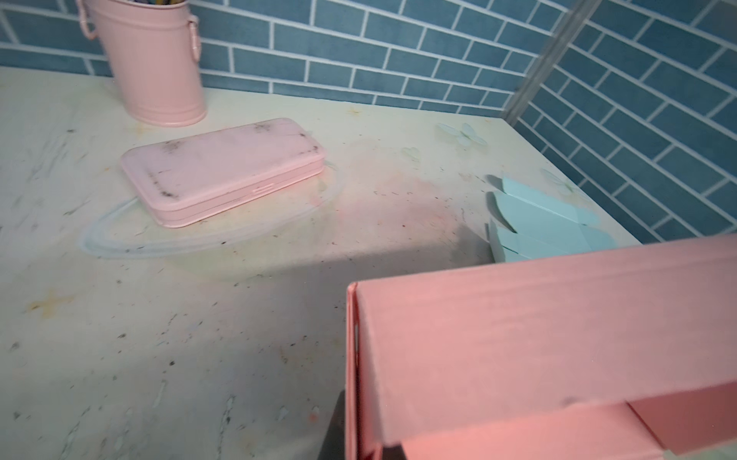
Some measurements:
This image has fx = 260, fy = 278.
To be aimed dead at the pink pencil case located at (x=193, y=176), I should move in my camera view up.
Relative to the end effector, the pink pencil case falls on the left.
The approach depth from the fingertips to the pink pencil case is about 199 millimetres.
